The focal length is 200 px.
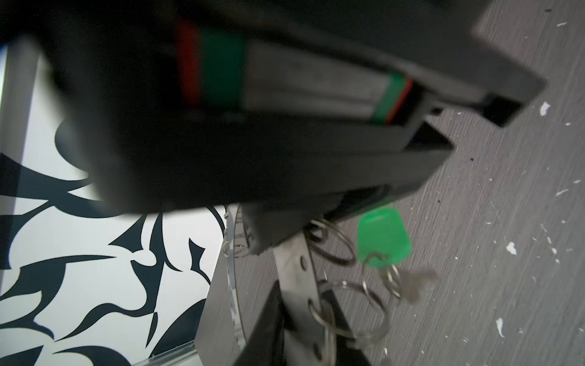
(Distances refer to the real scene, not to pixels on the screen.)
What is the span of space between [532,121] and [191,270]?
0.738 m

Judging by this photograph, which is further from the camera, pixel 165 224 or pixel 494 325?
pixel 165 224

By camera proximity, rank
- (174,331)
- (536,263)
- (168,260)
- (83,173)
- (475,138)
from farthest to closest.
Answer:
(174,331) > (168,260) > (83,173) > (475,138) > (536,263)

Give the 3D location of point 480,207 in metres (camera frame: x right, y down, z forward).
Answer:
(0.205, 0.035, 0.233)

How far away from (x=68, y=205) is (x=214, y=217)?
0.285 m

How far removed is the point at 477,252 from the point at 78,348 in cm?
77.7

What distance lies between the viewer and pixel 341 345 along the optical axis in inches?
2.45

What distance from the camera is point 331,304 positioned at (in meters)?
0.073

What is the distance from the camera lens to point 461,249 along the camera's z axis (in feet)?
0.785

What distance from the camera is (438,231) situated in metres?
0.256

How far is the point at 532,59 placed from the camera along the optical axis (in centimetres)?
22.0

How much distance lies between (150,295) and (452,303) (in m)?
0.653

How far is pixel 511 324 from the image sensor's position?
20.6 centimetres

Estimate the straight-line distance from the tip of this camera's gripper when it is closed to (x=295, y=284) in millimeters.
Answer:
29

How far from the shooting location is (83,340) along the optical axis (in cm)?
45.4

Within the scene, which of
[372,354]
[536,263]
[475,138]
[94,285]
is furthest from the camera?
[94,285]

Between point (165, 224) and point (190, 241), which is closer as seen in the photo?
point (165, 224)

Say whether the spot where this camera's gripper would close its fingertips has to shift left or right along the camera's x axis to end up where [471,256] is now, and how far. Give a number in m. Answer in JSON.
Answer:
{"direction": "right", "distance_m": 0.195}

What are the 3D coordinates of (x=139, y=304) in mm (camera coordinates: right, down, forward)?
(-407, 306, 515)

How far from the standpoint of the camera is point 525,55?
0.735ft

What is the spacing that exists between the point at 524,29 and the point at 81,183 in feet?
2.316

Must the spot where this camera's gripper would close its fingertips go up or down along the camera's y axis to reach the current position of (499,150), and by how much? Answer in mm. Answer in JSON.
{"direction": "up", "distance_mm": 76}

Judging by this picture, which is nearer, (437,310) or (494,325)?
(494,325)

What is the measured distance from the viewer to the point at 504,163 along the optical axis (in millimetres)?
224

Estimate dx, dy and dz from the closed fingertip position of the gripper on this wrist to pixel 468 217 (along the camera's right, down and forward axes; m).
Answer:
(0.197, -0.005, 0.145)

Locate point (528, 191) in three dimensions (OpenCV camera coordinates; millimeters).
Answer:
(235, 16, 210)

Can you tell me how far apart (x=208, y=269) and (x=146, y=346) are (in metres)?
0.231
